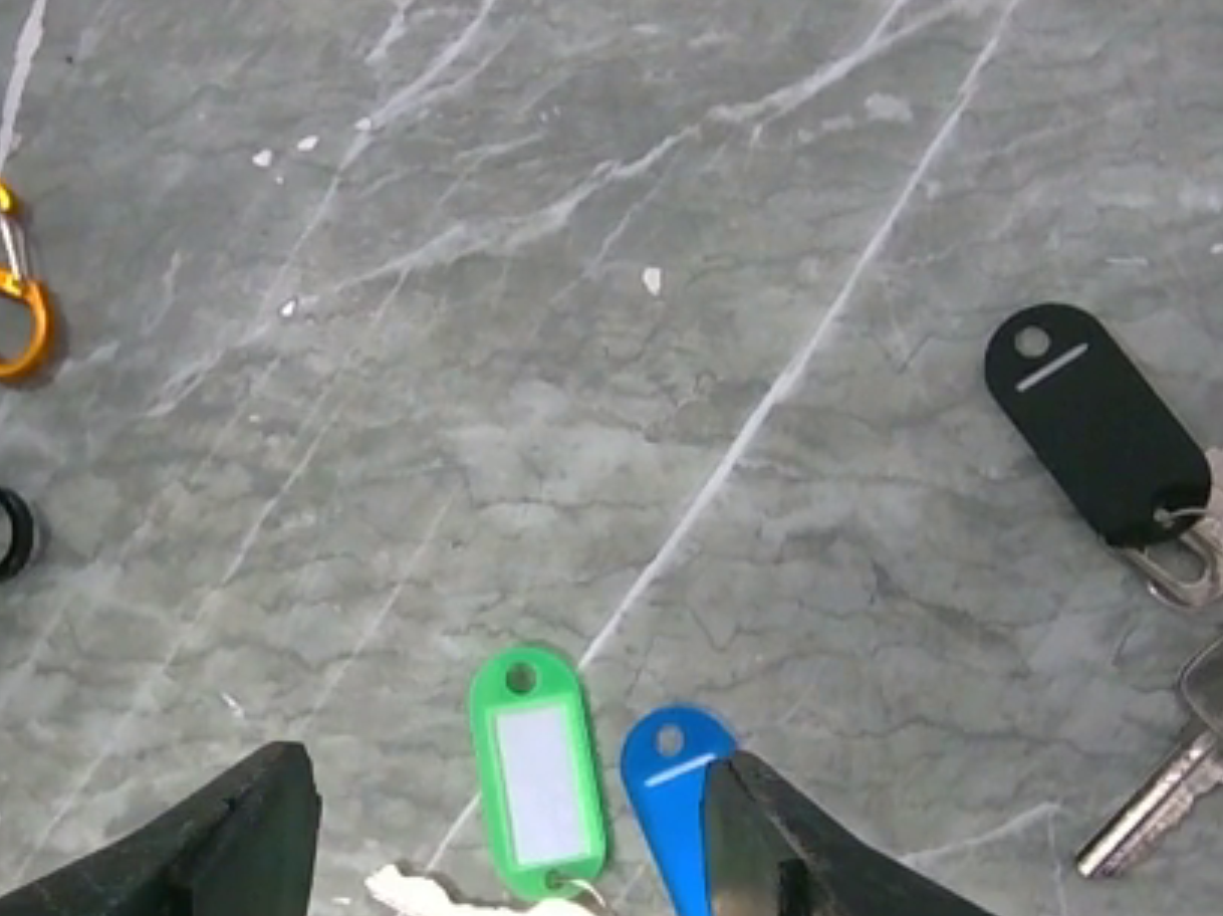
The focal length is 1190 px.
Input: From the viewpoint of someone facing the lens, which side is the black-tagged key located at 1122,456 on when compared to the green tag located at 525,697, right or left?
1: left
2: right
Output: 1: left
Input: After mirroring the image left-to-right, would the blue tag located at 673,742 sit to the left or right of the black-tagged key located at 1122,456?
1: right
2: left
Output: 1: right
